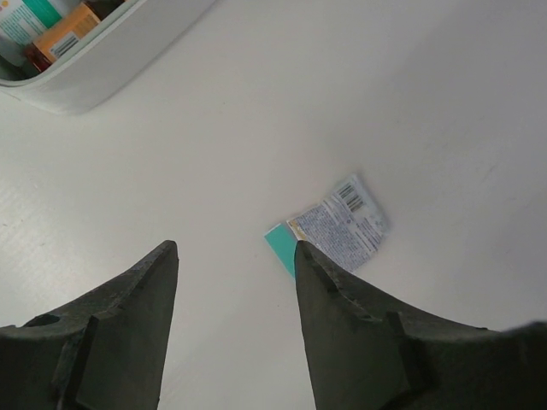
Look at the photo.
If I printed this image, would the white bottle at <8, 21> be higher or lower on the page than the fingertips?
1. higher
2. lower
1
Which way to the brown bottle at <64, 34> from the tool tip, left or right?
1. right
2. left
2
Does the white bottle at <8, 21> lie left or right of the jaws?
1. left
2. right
1
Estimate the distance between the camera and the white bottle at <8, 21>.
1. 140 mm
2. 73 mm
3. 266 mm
3
